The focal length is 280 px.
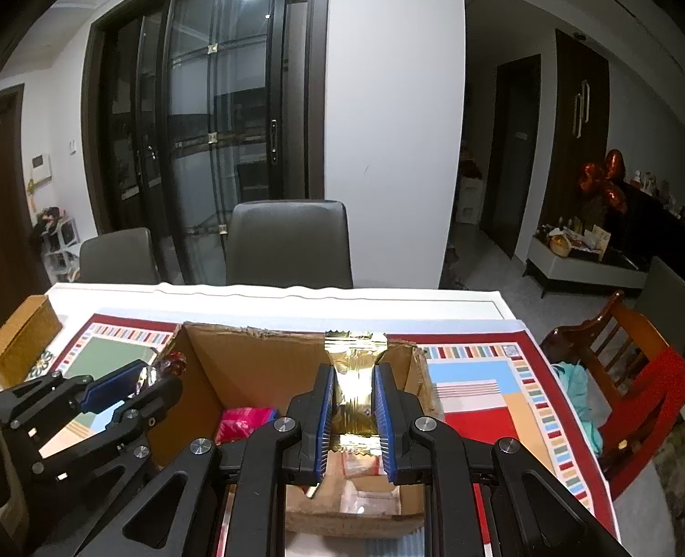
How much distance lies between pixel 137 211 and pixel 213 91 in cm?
115.7

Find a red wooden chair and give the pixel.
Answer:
(636,355)

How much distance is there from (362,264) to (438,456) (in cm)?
133.3

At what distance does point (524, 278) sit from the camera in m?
2.097

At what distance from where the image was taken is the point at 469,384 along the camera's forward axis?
35.9 cm

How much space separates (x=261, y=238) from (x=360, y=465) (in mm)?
706

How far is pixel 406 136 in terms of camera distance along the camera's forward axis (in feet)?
3.492

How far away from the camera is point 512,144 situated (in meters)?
2.289

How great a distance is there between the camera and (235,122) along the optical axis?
1.155 metres

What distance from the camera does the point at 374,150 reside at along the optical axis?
110.8 centimetres

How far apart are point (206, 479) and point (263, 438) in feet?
0.070

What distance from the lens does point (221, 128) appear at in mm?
1168

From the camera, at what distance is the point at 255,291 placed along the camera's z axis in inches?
22.82

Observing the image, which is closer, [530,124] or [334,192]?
[334,192]

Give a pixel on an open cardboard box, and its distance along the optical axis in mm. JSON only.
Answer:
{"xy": [259, 368], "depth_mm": 262}

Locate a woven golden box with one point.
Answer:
(22, 337)

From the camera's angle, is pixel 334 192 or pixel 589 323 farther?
pixel 334 192

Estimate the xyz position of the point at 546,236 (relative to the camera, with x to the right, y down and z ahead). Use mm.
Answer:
(1611, -364, 1788)

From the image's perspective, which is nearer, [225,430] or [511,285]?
[225,430]

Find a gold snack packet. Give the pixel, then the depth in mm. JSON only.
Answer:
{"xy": [355, 382], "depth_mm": 114}

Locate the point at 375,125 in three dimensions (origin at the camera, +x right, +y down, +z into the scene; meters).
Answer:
(0.134, -0.644, 1.051)
